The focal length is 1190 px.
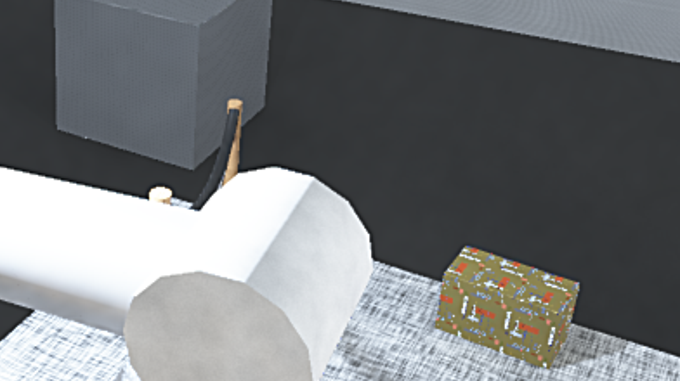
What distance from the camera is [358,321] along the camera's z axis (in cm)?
145.2

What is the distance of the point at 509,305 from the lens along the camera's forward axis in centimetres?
139.7

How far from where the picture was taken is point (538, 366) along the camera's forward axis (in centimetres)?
141.6

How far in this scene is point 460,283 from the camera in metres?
1.413

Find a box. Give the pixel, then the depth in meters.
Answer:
[507, 307], 1.399 meters

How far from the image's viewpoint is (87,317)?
0.676 m
